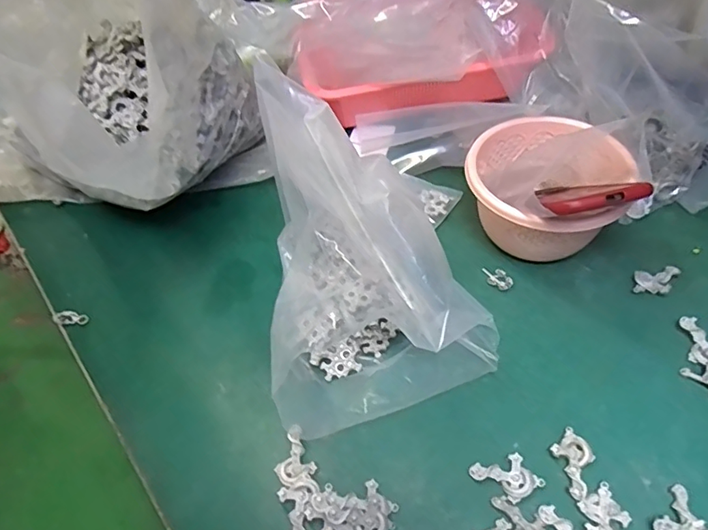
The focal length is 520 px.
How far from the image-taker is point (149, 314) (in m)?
0.52

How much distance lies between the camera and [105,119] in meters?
0.55

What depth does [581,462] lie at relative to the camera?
391 mm

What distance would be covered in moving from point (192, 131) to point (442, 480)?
416 millimetres

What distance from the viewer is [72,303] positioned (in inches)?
20.79

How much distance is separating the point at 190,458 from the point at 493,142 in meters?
0.41

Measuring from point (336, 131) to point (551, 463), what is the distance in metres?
0.34

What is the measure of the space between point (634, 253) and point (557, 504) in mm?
265

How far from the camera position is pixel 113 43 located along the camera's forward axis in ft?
1.83

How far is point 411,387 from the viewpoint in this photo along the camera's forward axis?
0.42 meters

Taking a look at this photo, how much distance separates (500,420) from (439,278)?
125 mm

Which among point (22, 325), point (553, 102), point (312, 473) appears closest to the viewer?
point (312, 473)

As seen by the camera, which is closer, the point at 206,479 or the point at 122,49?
the point at 206,479

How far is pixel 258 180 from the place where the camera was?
61.7 centimetres

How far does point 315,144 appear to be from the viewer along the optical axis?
1.663 feet

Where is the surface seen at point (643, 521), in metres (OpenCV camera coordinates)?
(0.203, 0.180, 0.363)

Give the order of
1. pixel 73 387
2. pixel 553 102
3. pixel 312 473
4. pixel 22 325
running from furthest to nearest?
pixel 22 325
pixel 73 387
pixel 553 102
pixel 312 473

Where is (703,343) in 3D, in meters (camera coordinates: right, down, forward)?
(0.298, 0.067, 0.441)

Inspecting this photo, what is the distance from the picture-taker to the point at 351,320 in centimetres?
46.5

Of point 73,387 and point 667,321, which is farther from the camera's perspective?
point 73,387

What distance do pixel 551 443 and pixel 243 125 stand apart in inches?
18.30

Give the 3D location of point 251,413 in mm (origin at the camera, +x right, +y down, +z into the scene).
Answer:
(-88, 128, 445)

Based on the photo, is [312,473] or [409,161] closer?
[312,473]
